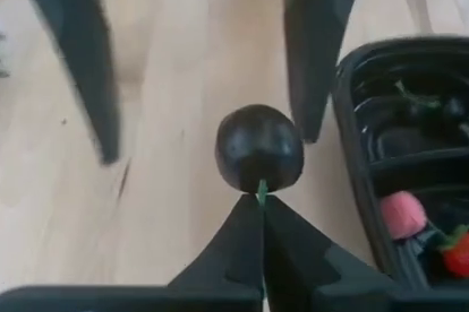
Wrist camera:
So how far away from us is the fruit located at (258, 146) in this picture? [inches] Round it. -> Looks like 4 inches.
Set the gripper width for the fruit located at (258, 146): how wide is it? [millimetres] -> I'd say 26 millimetres.
